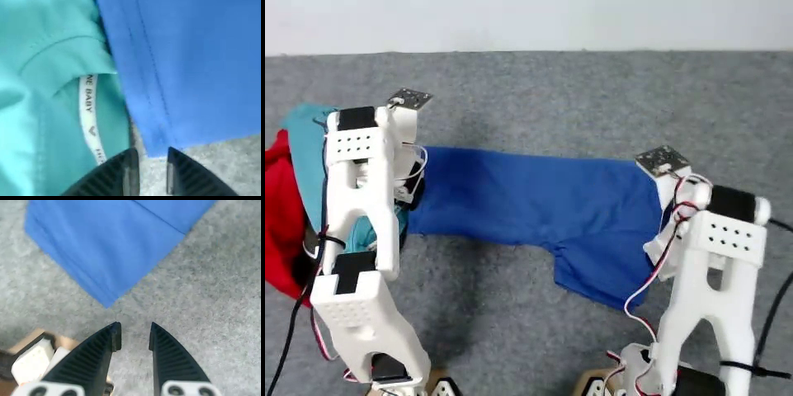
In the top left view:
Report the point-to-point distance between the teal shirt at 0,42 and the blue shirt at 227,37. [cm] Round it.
Straight line: 11 cm.
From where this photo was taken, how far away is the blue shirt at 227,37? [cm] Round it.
Roughly 16 cm.
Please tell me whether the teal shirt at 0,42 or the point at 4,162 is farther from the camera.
The teal shirt at 0,42, by depth.
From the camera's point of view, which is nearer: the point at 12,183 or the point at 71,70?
The point at 12,183 is closer.
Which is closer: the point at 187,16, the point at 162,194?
The point at 187,16 is nearer the lens.
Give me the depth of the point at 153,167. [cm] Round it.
20 cm or so.
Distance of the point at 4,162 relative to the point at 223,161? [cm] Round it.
Approximately 14 cm.
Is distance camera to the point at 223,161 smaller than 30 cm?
yes
